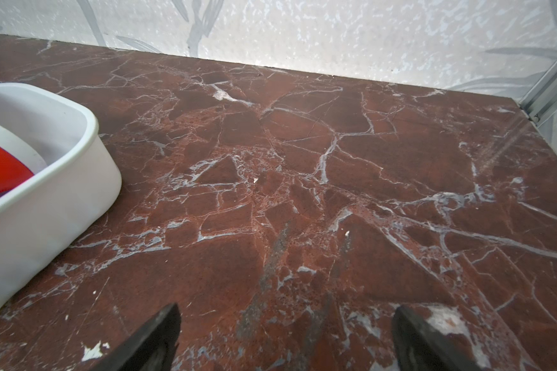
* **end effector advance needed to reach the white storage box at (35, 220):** 5.3 cm
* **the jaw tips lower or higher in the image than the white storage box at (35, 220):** lower
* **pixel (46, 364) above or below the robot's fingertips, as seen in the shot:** below
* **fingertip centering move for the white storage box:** 16.2 cm left, 1.0 cm up
